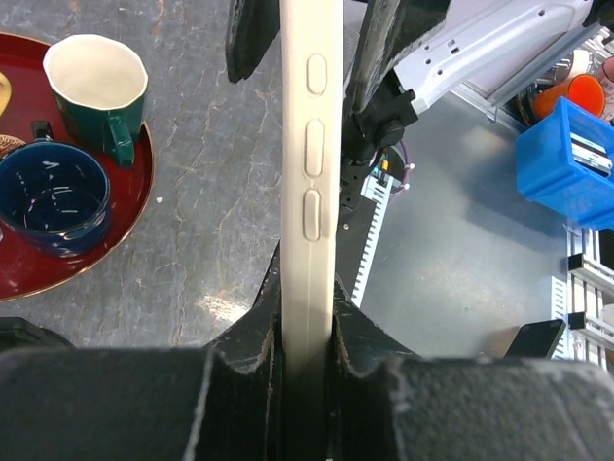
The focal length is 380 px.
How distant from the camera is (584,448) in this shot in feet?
0.096

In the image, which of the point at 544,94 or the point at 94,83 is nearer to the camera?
the point at 94,83

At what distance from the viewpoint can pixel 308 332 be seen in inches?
3.43

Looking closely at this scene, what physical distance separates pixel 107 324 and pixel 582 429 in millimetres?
425

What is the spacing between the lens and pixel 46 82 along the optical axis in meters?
0.443

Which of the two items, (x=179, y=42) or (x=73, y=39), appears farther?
(x=179, y=42)

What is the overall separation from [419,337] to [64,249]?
430 millimetres

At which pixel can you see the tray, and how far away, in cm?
(140,196), 43.0 cm

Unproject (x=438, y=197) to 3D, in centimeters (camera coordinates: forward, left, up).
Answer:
(61.8, -21.4, 5.3)

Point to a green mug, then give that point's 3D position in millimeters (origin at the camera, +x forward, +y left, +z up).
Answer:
(95, 88), at (344, 191, 129)

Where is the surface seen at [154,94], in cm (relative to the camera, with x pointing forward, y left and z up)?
(49.2, 19.7, 17.6)

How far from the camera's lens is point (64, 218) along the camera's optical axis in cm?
39.0

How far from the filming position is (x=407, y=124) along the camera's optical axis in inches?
18.40

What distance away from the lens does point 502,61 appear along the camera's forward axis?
2.303 ft

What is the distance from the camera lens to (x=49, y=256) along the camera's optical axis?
0.379 meters

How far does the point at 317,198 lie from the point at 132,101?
1.109 ft

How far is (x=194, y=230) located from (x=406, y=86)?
0.298 m

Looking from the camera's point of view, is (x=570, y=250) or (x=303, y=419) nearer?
(x=303, y=419)

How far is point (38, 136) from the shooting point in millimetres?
345

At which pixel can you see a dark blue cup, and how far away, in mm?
(51, 196), 390 mm
